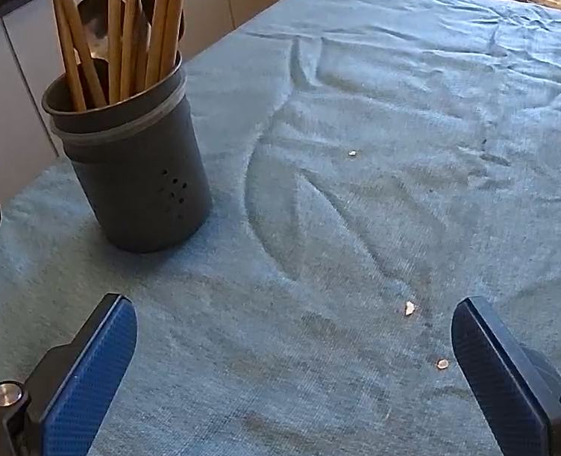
The point at (52,430) lies at roughly 2.8 inches from the camera.
The vector from the point at (237,199) to the point at (206,19) has a length of 48.0 inches.
Taking the point at (357,113) as the reference, the point at (206,19) is farther away by 38.3 inches.
The camera is separated from the point at (400,139) by 12.4 inches.
The segment joining the point at (357,113) and the point at (52,430) has a length of 12.5 inches.
The point at (400,139) lies at a distance from the point at (430,34) of about 7.8 inches.
